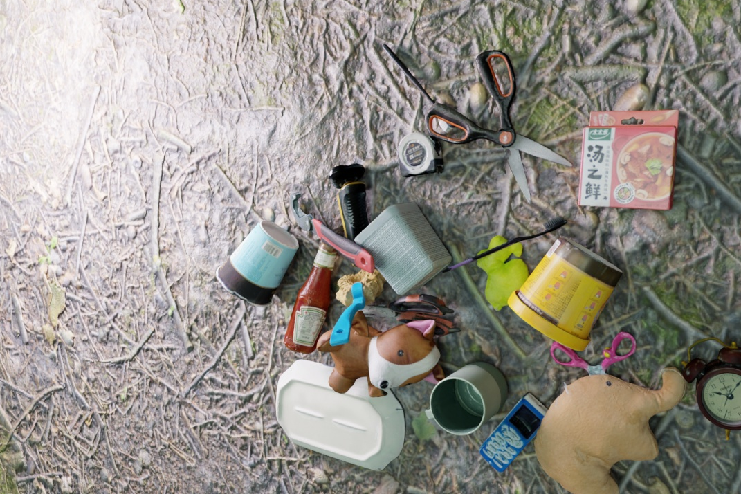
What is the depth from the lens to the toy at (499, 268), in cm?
91.5
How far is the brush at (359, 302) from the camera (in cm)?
92.9
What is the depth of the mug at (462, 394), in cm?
92.1
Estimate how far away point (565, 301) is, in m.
0.78
